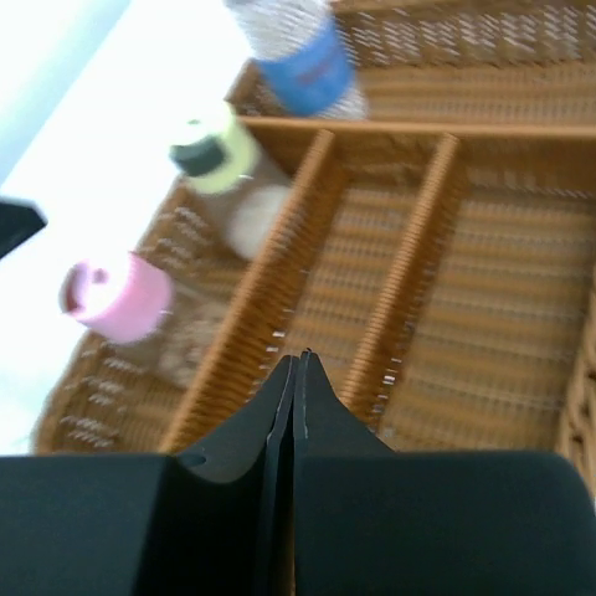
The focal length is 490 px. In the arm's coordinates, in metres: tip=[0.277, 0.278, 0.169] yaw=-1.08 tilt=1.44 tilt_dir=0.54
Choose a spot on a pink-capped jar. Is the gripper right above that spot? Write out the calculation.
Pink-capped jar: pixel (159, 322)
Going straight down, the gripper lands at: (412, 464)
Error right in the image ~ -0.114 m
Error up in the image ~ 0.072 m
Image right, in the arm's axes = (cos(yaw), sin(yaw)) = (cos(-1.08), sin(-1.08)) = (0.471, -0.882)
Image up, in the arm's axes = (-sin(yaw), cos(yaw)) = (0.882, 0.471)
Move = error right * image right + error up * image up = -0.114 * (0.471, -0.882) + 0.072 * (0.882, 0.471) = (0.010, 0.134) m
New position = tip + move = (0.277, 0.278) + (0.010, 0.134) = (0.287, 0.412) m
Length of the move = sqrt(0.010**2 + 0.134**2) = 0.134 m
Lined up (within 0.02 m)? 0.134 >= 0.02, so no
